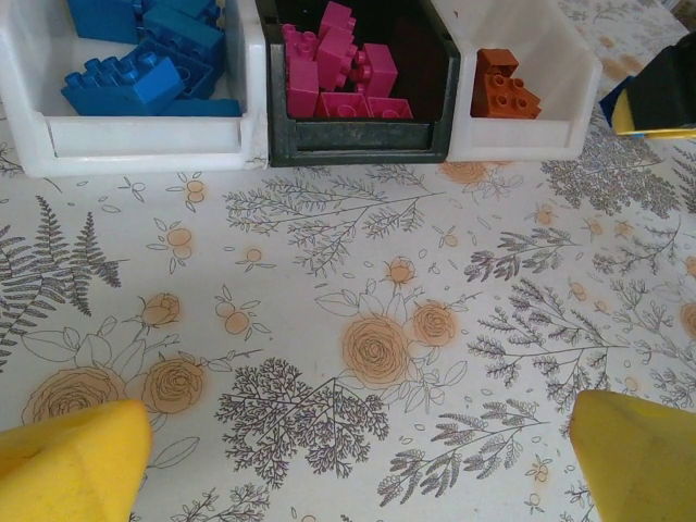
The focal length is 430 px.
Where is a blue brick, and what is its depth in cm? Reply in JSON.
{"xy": [126, 87], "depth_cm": 22.0}
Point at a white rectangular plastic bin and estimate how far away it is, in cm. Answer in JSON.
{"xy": [559, 67], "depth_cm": 32.5}
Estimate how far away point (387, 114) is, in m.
0.299
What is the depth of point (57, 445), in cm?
7.1
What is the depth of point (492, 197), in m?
0.321
